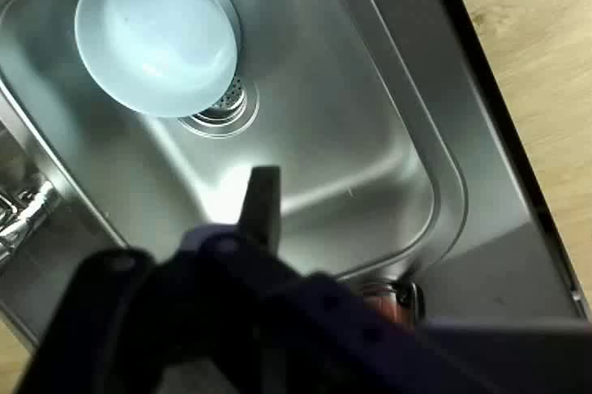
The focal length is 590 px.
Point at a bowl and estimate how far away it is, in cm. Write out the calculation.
Pixel: (154, 18)
Edges: (75, 39), (238, 39)
Apparent size = 238 - 75 = 163 px
Physical size ≈ 17.4 cm
Depth = focal length · physical size / apparent size = 590 · 17.4 / 163 = 63.0 cm
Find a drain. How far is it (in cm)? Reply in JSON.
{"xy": [230, 113], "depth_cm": 73.9}
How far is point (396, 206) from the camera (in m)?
0.693
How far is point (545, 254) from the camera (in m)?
0.595
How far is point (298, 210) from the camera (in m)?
0.778
